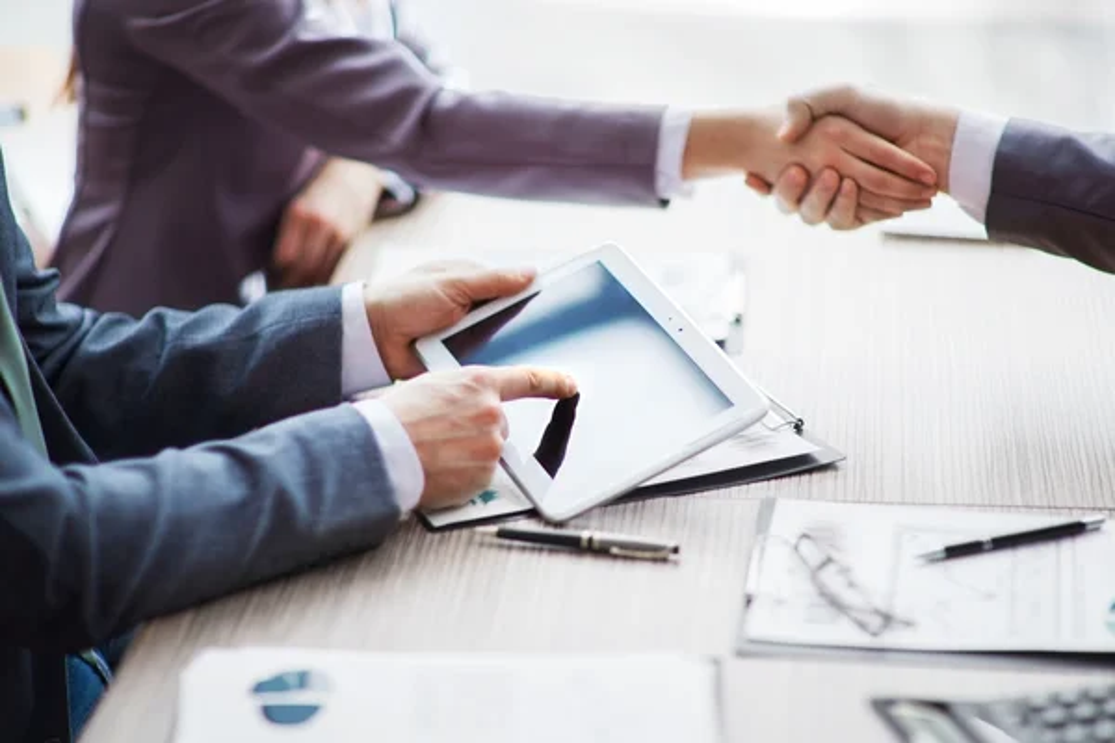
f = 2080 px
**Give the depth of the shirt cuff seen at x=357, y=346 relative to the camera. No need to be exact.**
150 cm.

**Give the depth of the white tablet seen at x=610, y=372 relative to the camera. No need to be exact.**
143 cm.

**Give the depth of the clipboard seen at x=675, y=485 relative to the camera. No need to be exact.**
139 cm.

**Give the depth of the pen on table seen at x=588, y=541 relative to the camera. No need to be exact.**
133 cm.

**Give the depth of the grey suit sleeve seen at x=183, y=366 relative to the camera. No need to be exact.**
150 cm.

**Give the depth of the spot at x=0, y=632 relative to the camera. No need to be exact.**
127 cm.

